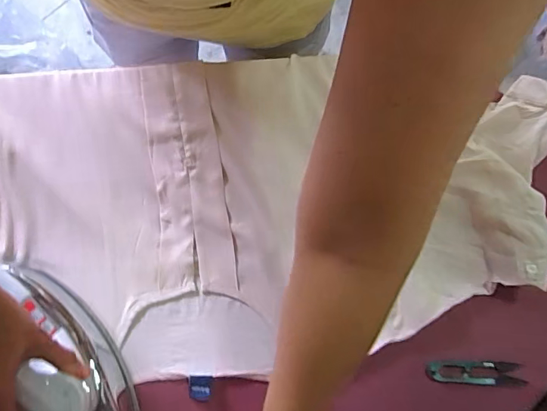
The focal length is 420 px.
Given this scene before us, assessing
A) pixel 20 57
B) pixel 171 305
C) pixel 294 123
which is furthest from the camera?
pixel 20 57

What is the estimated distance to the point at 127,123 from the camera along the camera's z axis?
51.0 cm

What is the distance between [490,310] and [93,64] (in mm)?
1379

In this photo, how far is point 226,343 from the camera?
18.39 inches

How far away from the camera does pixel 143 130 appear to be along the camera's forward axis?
509mm

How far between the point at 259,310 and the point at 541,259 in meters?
0.298

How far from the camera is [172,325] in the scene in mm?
469

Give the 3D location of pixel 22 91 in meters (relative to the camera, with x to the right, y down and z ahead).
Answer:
(-0.320, -0.145, 0.507)

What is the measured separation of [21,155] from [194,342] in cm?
30.5

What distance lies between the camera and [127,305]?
467mm

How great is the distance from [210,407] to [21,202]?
0.323 metres

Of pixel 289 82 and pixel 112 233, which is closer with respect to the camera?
pixel 112 233

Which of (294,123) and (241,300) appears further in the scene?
(294,123)

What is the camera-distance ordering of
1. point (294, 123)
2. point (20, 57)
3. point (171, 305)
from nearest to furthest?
1. point (171, 305)
2. point (294, 123)
3. point (20, 57)

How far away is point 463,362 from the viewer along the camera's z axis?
0.486 metres

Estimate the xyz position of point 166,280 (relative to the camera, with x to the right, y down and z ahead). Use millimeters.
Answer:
(-124, 86, 477)

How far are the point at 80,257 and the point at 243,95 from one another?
0.917 feet

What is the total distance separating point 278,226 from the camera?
50.0cm

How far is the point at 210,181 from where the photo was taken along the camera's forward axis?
1.651ft

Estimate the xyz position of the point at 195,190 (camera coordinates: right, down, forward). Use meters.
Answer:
(-0.095, -0.018, 0.499)

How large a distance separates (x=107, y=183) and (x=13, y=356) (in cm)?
22.4

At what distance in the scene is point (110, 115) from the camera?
1.684ft
